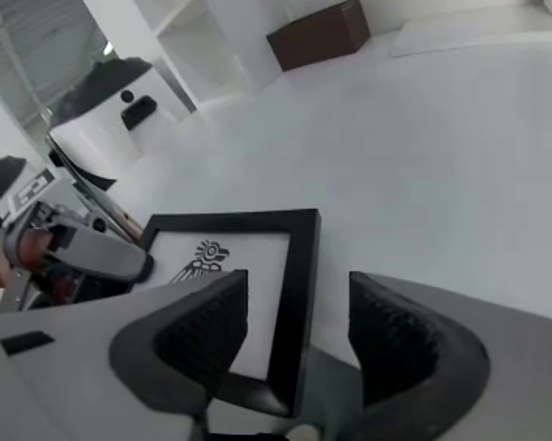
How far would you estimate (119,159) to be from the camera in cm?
80.4

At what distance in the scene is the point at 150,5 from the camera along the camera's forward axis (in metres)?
0.431

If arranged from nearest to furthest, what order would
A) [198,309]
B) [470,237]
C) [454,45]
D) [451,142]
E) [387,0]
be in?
[198,309]
[470,237]
[451,142]
[454,45]
[387,0]

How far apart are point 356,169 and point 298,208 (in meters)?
0.059

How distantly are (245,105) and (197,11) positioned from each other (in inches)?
13.61

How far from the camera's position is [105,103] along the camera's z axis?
2.312 ft

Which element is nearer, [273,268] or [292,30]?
[273,268]

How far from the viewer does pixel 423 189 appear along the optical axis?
0.473 feet

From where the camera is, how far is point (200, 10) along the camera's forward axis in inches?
18.02

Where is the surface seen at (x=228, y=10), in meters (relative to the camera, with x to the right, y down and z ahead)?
(-0.109, -0.415, 0.352)

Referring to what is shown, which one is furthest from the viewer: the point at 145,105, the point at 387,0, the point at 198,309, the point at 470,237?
the point at 145,105

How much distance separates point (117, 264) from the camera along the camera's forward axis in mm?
156

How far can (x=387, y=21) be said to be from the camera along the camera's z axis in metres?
0.361

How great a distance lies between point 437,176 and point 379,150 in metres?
0.059

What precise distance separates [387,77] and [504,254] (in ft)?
0.883

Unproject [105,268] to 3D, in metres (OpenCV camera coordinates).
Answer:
(-0.120, 0.039, 0.154)

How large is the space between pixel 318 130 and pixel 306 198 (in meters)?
0.105

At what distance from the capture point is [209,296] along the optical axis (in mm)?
89

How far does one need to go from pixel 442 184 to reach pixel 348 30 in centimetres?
38.8

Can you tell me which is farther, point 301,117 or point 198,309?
point 301,117

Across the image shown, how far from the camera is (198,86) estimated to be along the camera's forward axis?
61.4 centimetres

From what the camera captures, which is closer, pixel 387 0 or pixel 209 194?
pixel 209 194

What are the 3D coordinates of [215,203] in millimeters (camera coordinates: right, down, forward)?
(-67, -18, 262)
